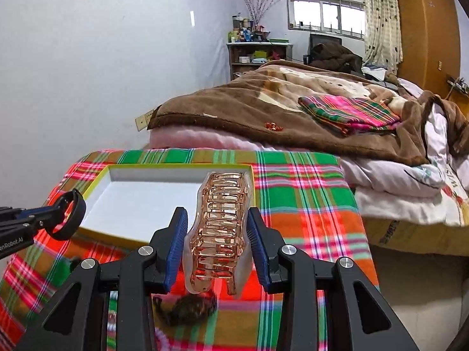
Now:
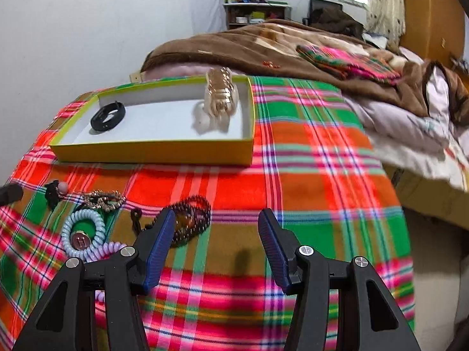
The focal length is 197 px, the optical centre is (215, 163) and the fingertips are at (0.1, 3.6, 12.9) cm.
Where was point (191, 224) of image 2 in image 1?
[202, 311]
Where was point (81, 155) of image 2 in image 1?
[100, 237]
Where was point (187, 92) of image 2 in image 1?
[194, 175]
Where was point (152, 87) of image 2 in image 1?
[160, 167]
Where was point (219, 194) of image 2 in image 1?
[225, 287]
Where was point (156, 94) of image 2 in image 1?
[164, 175]
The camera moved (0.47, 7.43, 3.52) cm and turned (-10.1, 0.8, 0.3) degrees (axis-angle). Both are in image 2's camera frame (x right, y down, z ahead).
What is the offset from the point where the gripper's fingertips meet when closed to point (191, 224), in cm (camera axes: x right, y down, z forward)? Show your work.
Same point in image 1: (202, 311)
Lens distortion: too large to triangulate
Estimated depth ≈ 14.8 cm
Right of the camera ≈ -1.9 cm
Down from the camera ≈ 4.8 cm
Offset = (right, down, depth) - fingertips = (-1.9, 4.8, 14.8) - (0.1, 3.6, 12.9) = (-2.0, 1.2, 1.9) cm
Between the fingers? no
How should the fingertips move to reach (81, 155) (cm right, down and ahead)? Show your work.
Same point in image 1: (100, 237)
Lens distortion: too large to triangulate
Estimated depth ≈ 20.8 cm
Right of the camera ≈ -17.1 cm
Down from the camera ≈ -1.1 cm
Offset = (right, down, depth) - fingertips = (-17.1, -1.1, 20.8) - (0.1, 3.6, 12.9) = (-17.2, -4.7, 7.9) cm
Between the fingers? no
